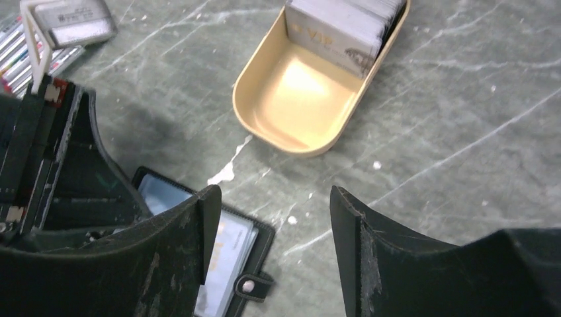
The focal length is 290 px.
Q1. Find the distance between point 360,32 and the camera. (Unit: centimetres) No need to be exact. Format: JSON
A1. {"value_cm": 23}

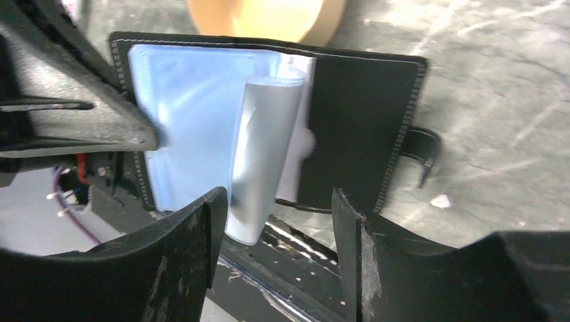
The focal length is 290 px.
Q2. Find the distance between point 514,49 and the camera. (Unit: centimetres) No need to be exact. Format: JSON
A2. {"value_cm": 16}

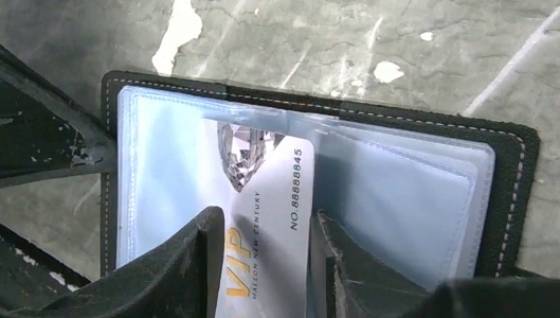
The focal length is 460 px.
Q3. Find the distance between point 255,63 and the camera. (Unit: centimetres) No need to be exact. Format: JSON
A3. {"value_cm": 16}

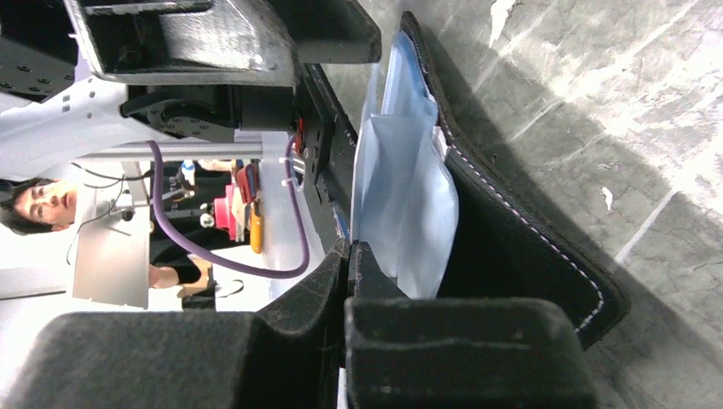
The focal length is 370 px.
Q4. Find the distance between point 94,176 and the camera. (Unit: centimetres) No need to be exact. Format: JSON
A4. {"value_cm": 85}

